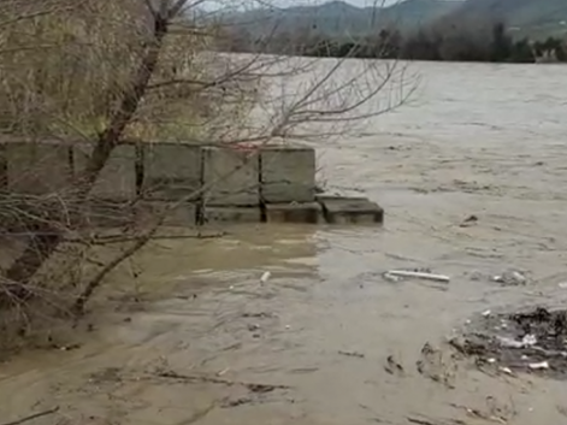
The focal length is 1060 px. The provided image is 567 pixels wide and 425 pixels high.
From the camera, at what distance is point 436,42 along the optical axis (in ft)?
186

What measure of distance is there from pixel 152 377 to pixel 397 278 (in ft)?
12.4

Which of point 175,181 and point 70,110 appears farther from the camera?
point 175,181

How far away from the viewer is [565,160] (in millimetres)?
22965

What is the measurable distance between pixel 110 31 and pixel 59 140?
3.58 feet

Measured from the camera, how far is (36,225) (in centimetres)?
702

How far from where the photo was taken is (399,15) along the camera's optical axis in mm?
8136

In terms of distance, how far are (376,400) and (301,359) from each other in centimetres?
100

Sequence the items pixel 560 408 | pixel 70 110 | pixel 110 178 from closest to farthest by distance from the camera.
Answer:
pixel 560 408 < pixel 70 110 < pixel 110 178

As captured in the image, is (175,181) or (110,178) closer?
(110,178)

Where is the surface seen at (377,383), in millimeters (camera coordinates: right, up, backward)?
(668, -1217, -7555)

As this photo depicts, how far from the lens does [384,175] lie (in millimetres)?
19845

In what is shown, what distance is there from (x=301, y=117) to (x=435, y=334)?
2.16 m

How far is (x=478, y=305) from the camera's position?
9.67m

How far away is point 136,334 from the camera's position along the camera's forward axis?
858 cm

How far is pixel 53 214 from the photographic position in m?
7.01

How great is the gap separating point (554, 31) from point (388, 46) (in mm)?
71992

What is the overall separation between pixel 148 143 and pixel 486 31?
195 ft

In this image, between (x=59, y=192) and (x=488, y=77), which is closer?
(x=59, y=192)

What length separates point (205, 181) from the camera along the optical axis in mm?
12723

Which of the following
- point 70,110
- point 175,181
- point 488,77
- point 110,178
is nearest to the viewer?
point 70,110

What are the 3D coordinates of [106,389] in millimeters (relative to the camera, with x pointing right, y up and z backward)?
(-1199, -1200, -7274)

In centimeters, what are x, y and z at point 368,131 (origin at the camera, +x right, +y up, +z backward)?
(232, 219, -2882)
